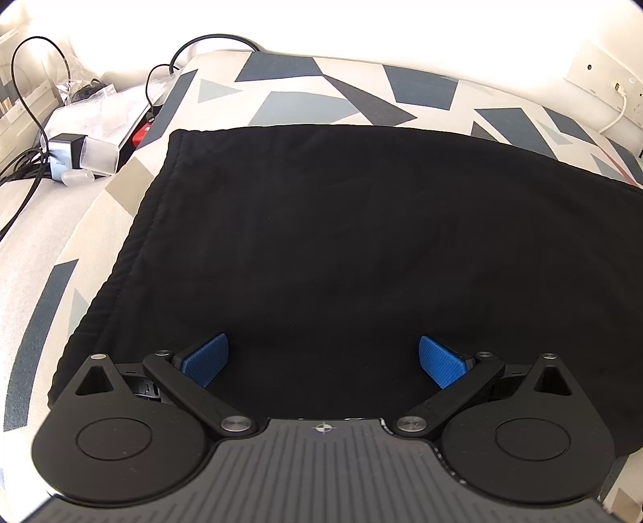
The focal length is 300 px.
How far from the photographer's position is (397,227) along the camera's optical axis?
186mm

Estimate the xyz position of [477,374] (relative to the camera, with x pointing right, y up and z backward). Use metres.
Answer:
(0.049, -0.033, -0.081)

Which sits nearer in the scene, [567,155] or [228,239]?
[228,239]

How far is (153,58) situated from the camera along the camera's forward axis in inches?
13.67

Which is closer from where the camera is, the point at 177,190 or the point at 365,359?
the point at 365,359

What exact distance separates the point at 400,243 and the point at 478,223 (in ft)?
0.202

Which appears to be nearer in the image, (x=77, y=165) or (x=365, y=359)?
(x=365, y=359)

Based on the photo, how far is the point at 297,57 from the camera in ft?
1.166

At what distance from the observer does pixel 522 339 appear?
147 millimetres

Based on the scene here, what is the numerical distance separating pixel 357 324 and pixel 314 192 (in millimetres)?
95

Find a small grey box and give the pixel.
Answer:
[66, 145]

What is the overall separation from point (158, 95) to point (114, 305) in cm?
34.2

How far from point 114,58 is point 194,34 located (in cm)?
16.4

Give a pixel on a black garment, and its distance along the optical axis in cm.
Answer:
(322, 241), 18.2 cm

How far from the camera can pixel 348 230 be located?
18.6cm

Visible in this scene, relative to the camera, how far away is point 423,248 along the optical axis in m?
0.179

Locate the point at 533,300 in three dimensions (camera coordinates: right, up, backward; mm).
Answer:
(137, -21, -160)

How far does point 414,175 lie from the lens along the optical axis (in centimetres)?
20.7

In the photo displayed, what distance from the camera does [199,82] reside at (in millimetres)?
321
